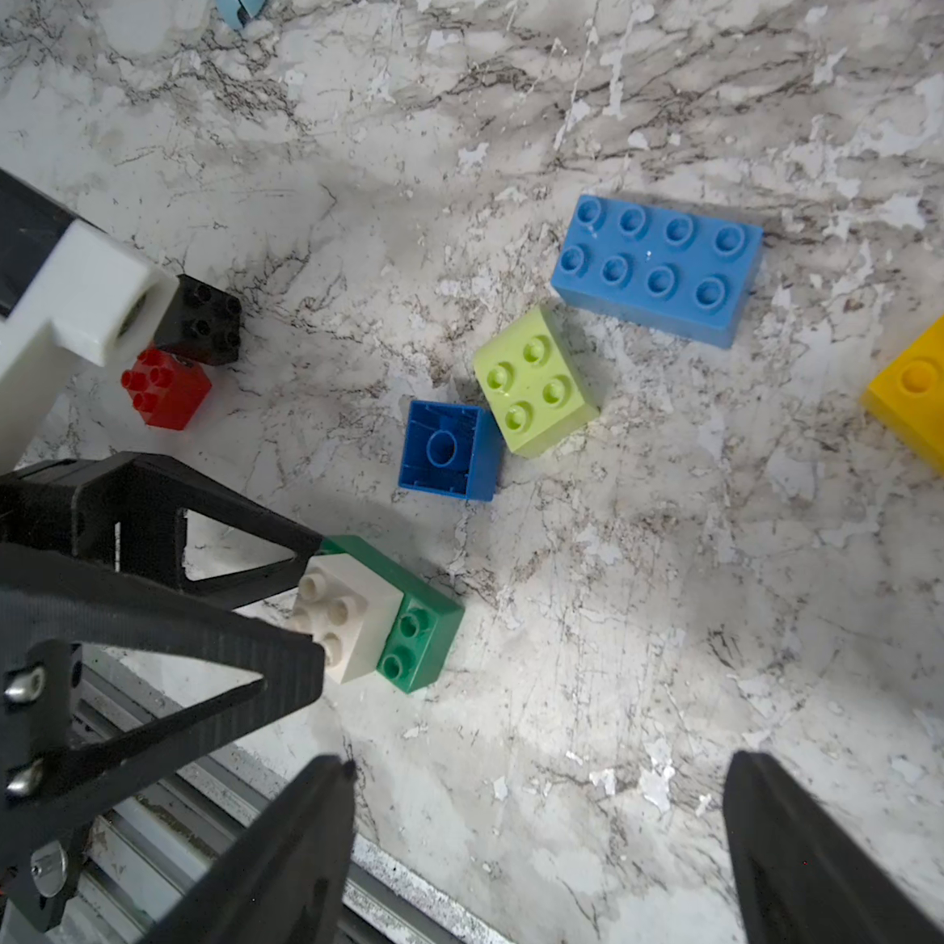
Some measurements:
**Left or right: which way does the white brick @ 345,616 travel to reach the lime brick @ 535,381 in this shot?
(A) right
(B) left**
(A)

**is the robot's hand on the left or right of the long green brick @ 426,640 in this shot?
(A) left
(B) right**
(B)

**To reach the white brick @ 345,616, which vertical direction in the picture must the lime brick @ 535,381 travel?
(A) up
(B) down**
(B)

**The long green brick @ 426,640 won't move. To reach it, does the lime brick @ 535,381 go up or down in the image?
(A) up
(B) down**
(B)

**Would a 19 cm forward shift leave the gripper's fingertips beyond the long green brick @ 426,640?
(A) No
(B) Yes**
(B)

